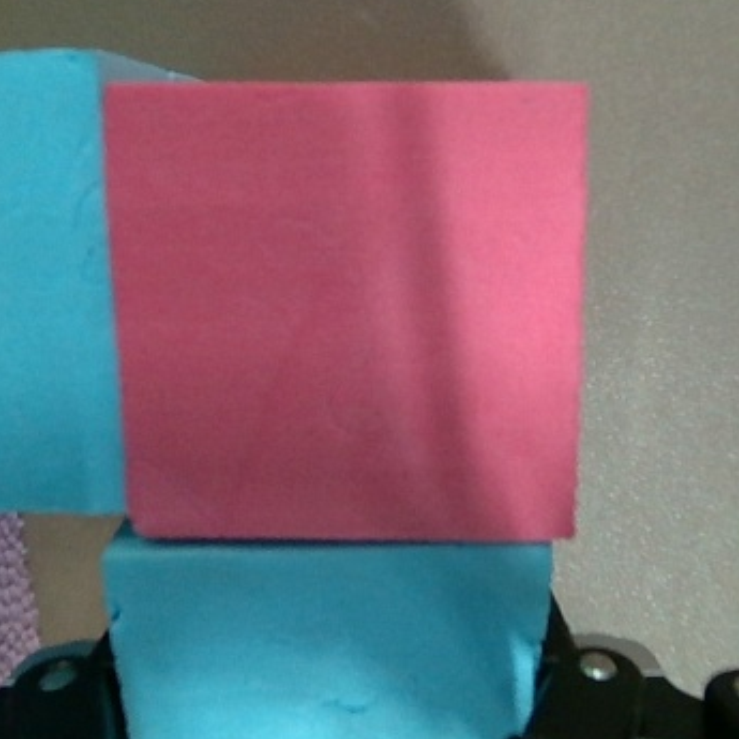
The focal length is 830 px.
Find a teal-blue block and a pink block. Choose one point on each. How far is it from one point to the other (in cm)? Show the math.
Teal-blue block: pixel (281, 665), depth ~ 10.8 cm
Pink block: pixel (348, 262), depth ~ 9.6 cm
Offset in the image plane ~ 5.3 cm
Depth offset = 10.8 - 9.6 = 1.2 cm
Distance = sqrt(offset in the image plane**2 + depth offset**2) = sqrt(5.3**2 + 1.2**2) = 5.4 cm
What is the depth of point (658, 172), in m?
0.161
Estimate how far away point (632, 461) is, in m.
0.170
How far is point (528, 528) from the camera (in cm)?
10.4
